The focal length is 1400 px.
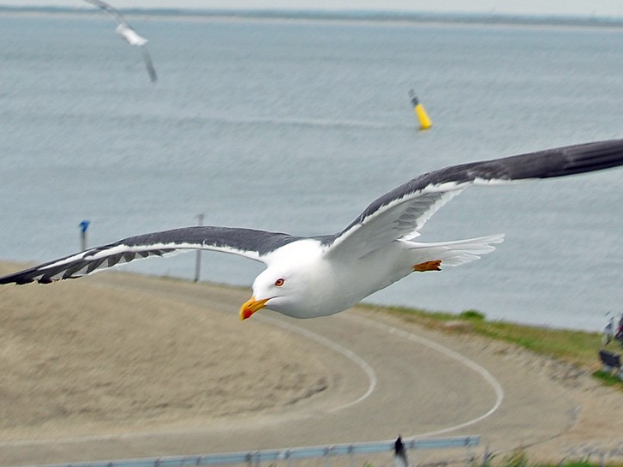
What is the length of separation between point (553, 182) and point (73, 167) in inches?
958

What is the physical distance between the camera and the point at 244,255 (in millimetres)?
12127

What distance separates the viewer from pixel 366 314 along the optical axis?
94.2 ft

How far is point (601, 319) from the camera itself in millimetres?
41112

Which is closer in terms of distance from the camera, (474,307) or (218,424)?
(218,424)

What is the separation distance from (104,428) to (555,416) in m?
7.22

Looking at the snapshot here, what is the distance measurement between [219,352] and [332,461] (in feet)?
17.3

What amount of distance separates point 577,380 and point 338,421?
5.57m

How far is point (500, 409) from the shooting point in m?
22.6

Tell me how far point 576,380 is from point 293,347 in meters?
5.11

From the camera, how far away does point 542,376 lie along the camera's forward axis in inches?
987

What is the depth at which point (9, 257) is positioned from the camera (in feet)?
152

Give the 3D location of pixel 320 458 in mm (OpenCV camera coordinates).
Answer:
(117, 3067, 19063)

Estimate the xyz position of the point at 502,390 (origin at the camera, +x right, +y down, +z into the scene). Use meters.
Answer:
(3.27, 2.68, 23.82)

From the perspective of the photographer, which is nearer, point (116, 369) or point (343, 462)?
point (343, 462)

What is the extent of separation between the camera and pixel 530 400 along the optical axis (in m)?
23.3

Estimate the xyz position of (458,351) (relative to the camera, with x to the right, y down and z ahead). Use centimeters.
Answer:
(275, 222, 2616)

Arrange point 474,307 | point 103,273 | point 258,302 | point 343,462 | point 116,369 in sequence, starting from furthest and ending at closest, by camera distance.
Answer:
1. point 474,307
2. point 103,273
3. point 116,369
4. point 343,462
5. point 258,302

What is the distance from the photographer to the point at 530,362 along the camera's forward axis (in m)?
25.9

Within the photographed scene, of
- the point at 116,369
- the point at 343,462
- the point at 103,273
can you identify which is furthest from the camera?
the point at 103,273

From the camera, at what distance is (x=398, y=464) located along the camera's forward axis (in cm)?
1039

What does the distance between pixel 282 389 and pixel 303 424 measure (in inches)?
65.3

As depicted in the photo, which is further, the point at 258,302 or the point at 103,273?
the point at 103,273
